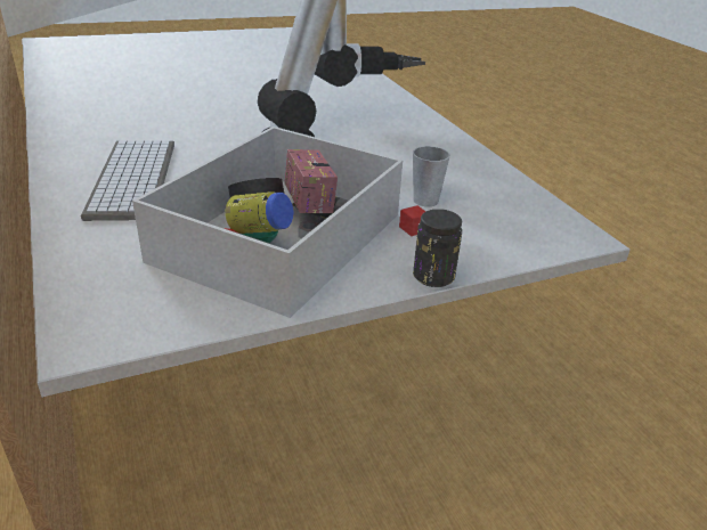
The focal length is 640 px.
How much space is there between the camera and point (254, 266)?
0.994 m

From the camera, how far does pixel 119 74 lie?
6.454 feet

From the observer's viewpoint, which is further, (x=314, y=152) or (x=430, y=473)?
(x=430, y=473)

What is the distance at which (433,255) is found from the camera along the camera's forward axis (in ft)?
3.473

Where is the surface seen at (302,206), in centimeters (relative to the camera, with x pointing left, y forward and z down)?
(9.2, 117.2, -10.5)

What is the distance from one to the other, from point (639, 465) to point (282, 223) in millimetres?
1153

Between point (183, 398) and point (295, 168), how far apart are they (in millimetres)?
853

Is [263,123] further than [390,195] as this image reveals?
Yes

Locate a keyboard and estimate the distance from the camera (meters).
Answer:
(128, 179), 1.352 meters

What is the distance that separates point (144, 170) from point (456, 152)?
735 mm

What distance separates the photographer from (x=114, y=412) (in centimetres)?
170.0

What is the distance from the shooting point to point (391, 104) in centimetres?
187.0

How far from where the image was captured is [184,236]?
104.0 centimetres

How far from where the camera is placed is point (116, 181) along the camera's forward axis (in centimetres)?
134.1

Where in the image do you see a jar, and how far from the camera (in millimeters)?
(259,212), 1079 millimeters

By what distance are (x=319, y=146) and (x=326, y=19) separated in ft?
1.019

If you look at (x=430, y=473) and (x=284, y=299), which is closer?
(x=284, y=299)

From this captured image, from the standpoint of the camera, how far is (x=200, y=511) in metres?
1.456

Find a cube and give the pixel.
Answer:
(411, 219)

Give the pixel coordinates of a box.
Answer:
(310, 181)

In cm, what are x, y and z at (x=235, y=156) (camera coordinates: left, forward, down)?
(22.8, 126.2, -21.0)
